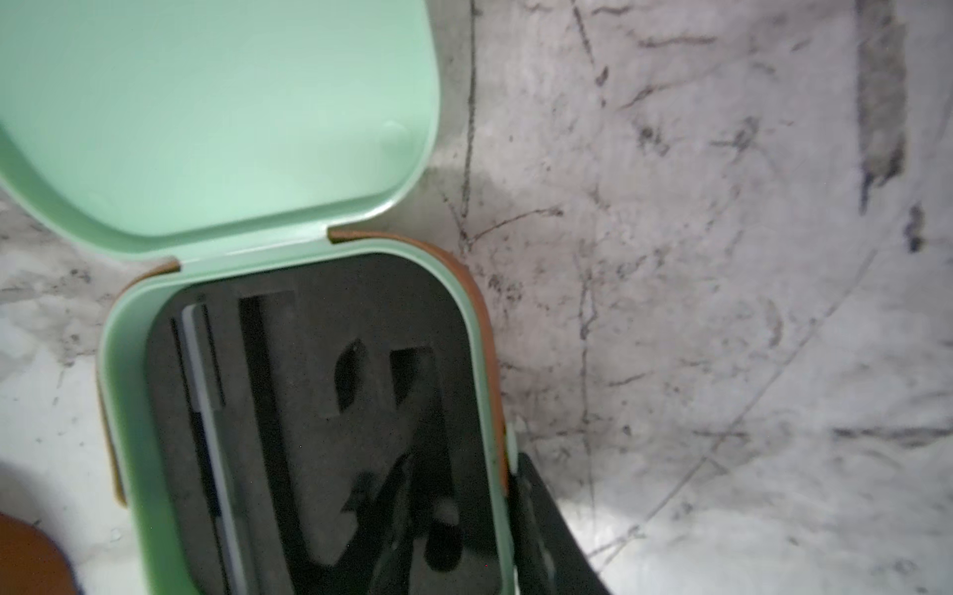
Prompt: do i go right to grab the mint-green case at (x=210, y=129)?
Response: No

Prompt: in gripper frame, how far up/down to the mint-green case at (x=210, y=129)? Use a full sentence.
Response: The up/down offset of the mint-green case at (x=210, y=129) from the tool axis, in the gripper's own frame, is 0.084 metres up.

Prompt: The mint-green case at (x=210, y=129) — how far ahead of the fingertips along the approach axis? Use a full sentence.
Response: The fingertips would draw level with the mint-green case at (x=210, y=129) after a forward move of 0.026 metres.

